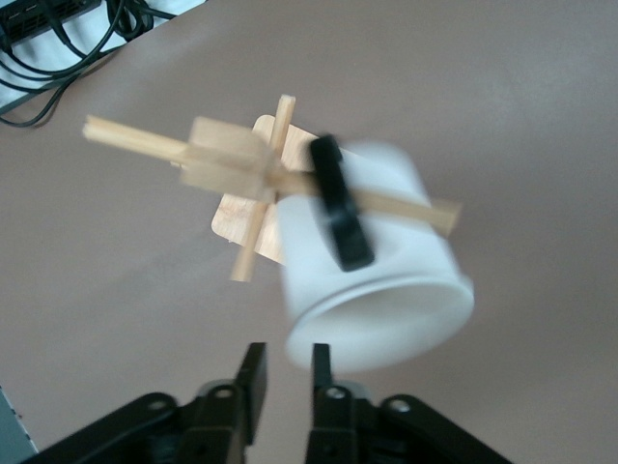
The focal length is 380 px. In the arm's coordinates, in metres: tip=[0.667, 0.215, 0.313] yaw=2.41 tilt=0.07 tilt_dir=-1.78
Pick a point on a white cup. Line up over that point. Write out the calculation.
White cup: at (382, 313)
Spot straight below the gripper: (295, 349)
Error right in the image ≈ 0.049 m
Error up in the image ≈ 0.016 m
Image right, in the arm's axes = (cos(yaw), sin(yaw)) = (cos(2.41), sin(2.41)) = (-0.744, 0.668)
Image up, in the arm's axes = (-sin(yaw), cos(yaw)) = (-0.668, -0.744)
Move = error right * image right + error up * image up = 0.049 * (-0.744, 0.668) + 0.016 * (-0.668, -0.744) = (-0.047, 0.021) m
Goal = tip + move = (0.667, 0.215) + (-0.047, 0.021) = (0.620, 0.236) m
Length of the move = sqrt((-0.047)^2 + 0.021^2) = 0.051 m
Lined up already (within 0.02 m)? 0.051 >= 0.02, so no
